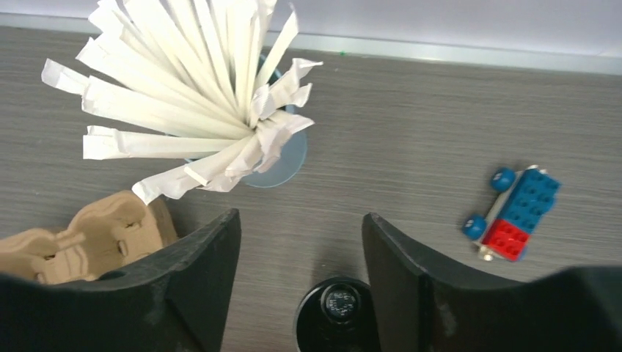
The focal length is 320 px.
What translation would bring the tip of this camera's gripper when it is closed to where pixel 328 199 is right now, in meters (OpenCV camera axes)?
(0.029, 0.005, 0.242)

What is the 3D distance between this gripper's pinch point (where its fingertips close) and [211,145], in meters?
0.11

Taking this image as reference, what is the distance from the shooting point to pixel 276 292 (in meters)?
0.39

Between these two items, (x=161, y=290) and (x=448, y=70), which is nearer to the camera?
(x=161, y=290)

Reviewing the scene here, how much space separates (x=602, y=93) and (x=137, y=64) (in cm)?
49.8

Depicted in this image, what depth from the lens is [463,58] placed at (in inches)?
15.61

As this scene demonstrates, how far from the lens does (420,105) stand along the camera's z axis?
0.40 metres

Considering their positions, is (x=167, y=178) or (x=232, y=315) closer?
(x=167, y=178)

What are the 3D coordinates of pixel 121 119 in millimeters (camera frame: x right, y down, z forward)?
(-120, -39, 203)

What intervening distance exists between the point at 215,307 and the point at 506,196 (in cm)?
35.4

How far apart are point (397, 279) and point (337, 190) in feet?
0.99

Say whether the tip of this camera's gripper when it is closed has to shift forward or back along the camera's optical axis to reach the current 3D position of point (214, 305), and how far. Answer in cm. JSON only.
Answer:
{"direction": "back", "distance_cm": 4.3}

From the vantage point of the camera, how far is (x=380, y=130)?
0.40 meters

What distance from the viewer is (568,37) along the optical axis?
1.187 feet

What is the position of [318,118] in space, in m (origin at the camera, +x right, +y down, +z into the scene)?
(0.015, -0.078, 0.403)

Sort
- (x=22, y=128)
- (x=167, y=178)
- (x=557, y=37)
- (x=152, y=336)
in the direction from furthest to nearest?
(x=22, y=128), (x=557, y=37), (x=167, y=178), (x=152, y=336)

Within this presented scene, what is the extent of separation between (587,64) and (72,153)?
0.67 m

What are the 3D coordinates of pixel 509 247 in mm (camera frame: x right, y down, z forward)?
(209, 70, 324)

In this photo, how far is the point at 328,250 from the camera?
385mm

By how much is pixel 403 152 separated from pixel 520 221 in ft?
0.47

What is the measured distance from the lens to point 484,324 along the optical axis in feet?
0.17

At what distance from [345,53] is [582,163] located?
31.5 cm

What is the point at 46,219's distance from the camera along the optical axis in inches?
16.48

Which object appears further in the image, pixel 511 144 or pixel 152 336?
pixel 511 144

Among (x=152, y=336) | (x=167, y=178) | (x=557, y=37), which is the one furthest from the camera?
(x=557, y=37)

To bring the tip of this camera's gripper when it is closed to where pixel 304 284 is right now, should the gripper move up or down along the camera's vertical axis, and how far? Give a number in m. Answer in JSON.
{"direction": "down", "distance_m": 0.109}

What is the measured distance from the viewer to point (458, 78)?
1.293 ft
